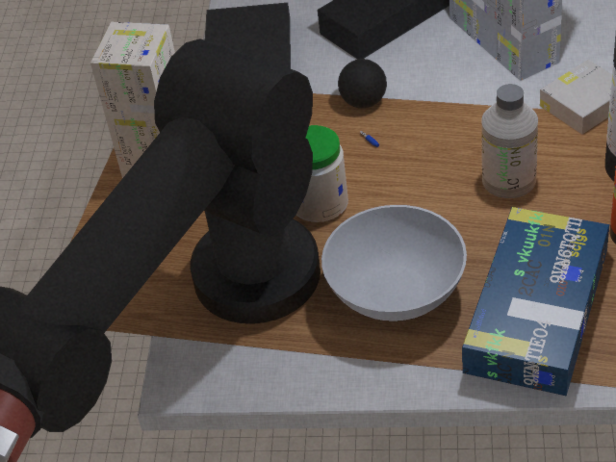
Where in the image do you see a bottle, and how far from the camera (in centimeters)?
(509,144), 148.9 centimeters

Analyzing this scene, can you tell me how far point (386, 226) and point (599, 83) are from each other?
348 mm

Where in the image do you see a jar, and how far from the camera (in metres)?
(324,177), 1.497 metres

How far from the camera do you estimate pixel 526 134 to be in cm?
148.4

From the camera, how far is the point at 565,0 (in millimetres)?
1795

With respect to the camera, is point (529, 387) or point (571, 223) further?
point (571, 223)

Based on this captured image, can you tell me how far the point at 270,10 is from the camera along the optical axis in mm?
1800

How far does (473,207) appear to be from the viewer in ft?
5.07

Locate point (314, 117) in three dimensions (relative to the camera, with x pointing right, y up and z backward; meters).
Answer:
(0.008, 0.142, -1.681)

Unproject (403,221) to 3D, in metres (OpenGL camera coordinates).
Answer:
(0.107, 0.010, -1.490)

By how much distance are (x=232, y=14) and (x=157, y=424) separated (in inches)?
25.20

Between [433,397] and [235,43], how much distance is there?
0.61 metres

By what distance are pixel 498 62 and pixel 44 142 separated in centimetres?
137.2

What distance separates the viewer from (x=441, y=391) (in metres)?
1.37

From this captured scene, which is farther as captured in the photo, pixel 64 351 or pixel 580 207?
pixel 580 207

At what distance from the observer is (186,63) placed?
1.31m

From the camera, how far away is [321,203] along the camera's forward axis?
152.4 centimetres

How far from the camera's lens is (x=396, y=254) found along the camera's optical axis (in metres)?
1.50

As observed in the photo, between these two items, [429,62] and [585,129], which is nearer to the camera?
[585,129]
